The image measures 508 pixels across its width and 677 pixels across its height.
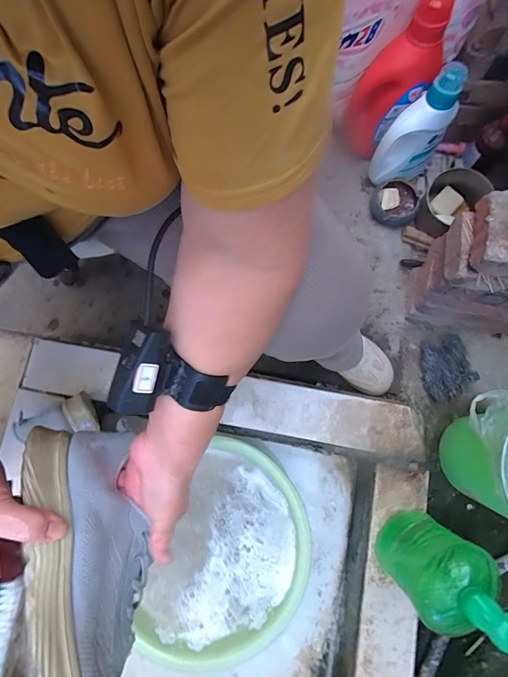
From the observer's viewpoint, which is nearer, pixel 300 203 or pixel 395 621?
pixel 300 203

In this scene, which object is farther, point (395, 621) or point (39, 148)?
point (395, 621)

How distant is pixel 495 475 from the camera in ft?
1.811

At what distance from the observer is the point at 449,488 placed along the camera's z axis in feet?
2.357

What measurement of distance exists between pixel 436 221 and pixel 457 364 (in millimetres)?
298

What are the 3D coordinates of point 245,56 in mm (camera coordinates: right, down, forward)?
(-4, -121, 154)

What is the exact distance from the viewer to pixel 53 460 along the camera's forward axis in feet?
1.081

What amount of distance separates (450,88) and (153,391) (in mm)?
704

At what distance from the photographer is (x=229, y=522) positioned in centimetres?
64.6

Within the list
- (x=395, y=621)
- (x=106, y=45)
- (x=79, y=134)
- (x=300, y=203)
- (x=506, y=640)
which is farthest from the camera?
(x=395, y=621)

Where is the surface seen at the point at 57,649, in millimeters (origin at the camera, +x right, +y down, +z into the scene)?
(-136, 216, 248)

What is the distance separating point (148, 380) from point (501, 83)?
2.935 feet

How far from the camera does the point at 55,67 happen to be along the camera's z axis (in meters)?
0.165

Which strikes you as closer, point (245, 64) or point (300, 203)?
point (245, 64)

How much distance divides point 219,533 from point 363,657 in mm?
295

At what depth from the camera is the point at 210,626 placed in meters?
0.607

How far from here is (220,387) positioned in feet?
1.000

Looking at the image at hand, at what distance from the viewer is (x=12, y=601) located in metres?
0.283

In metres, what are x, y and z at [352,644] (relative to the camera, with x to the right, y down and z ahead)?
(0.164, 0.511, 0.597)

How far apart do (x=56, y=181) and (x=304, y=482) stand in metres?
0.698

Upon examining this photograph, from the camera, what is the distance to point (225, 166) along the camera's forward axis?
0.199m

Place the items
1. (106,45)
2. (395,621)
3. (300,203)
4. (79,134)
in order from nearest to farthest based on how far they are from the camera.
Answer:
1. (106,45)
2. (79,134)
3. (300,203)
4. (395,621)

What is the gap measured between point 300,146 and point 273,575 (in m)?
0.664
